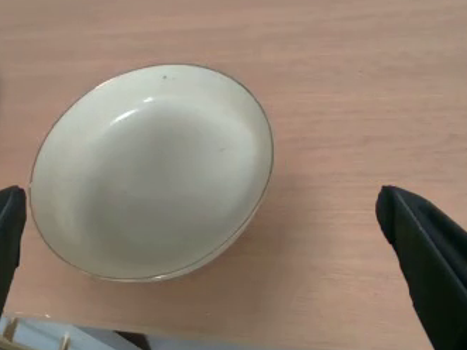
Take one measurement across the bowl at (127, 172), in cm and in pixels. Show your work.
Actual size ≈ 15.5 cm
Edge pixels: (33, 172), (270, 172)
Apparent size = 270 - 33 = 237 px
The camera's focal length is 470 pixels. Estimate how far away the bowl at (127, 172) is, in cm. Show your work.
Distance = focal length · actual size / apparent size = 470 · 15.5 / 237 = 30.7 cm
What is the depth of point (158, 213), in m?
0.295
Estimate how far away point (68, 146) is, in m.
0.327
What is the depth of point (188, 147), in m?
0.319
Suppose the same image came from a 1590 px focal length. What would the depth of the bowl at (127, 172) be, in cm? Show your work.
Distance = focal length · actual size / apparent size = 1590 · 15.5 / 237 = 104.0 cm
